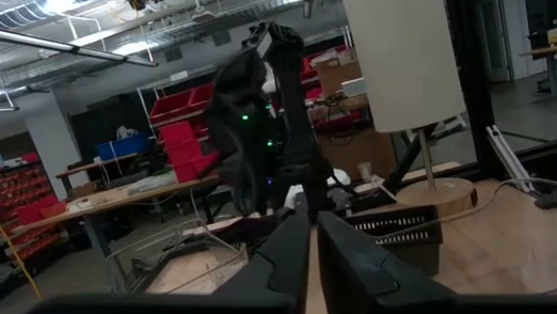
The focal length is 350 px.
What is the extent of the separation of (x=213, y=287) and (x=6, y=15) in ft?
14.404

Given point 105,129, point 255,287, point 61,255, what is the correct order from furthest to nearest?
point 105,129 → point 61,255 → point 255,287

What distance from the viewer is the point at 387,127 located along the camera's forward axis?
61.5cm

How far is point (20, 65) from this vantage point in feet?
15.112

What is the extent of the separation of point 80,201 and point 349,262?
3472 millimetres

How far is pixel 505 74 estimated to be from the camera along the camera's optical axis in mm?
4897

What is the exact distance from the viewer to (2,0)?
139.36 inches

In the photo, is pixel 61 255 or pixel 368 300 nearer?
pixel 368 300

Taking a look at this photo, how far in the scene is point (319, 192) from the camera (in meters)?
0.751

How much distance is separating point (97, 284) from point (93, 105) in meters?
2.889

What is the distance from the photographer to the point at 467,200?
60.5 centimetres

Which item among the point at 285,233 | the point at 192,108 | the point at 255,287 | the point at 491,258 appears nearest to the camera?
the point at 255,287

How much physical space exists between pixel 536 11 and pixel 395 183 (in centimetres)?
528.0

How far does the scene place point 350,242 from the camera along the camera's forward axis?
81 millimetres

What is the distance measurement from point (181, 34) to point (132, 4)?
0.914m

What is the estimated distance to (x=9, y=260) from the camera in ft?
12.295

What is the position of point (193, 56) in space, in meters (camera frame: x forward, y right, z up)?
(5.094, -1.226, 1.458)

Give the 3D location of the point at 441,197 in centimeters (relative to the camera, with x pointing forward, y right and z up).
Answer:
(62.1, 29.9, -7.4)

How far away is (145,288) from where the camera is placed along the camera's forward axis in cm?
65.7

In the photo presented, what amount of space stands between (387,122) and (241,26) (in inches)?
190.69

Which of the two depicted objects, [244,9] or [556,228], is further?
[244,9]

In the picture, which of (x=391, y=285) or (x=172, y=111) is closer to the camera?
(x=391, y=285)

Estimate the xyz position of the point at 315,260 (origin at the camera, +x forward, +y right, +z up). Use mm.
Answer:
(563, 61, -170)
